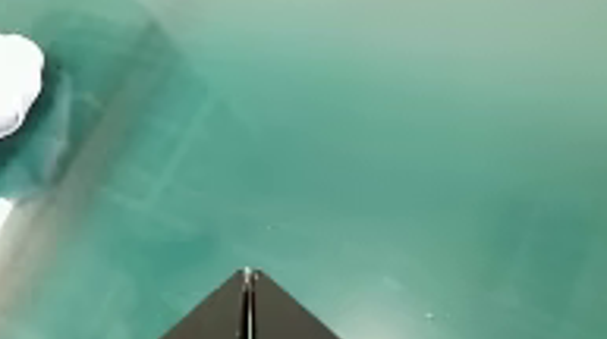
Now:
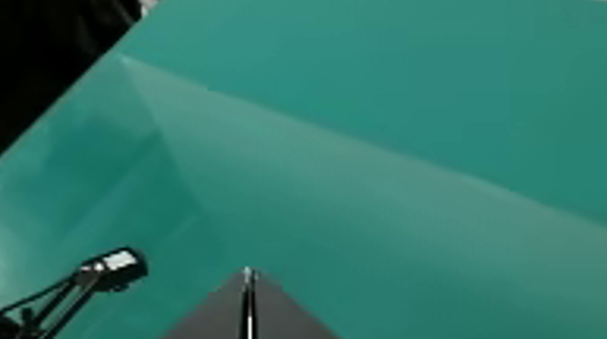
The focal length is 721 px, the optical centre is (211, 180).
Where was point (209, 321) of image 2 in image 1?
on the gripper
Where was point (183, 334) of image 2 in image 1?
on the gripper
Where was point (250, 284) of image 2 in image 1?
on the gripper
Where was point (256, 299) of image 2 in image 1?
on the gripper
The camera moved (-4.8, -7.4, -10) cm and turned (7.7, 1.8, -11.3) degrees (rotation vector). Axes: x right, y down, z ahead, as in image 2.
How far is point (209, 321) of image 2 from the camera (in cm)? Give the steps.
Match in image 1: it moves with the camera, so can't triangulate
Estimated depth: about 13.6 cm
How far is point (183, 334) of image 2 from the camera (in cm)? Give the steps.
Match in image 1: it moves with the camera, so can't triangulate
Estimated depth: about 12.9 cm
